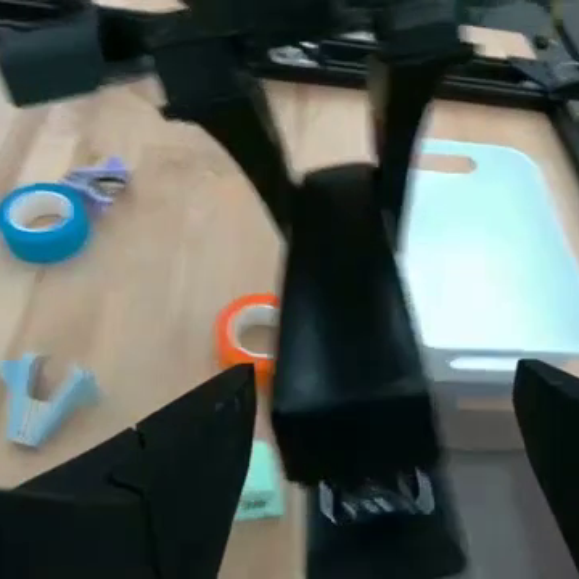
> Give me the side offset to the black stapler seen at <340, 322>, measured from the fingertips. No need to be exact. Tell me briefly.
1 centimetre left.
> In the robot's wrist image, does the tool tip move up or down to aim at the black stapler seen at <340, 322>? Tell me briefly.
Should be up.
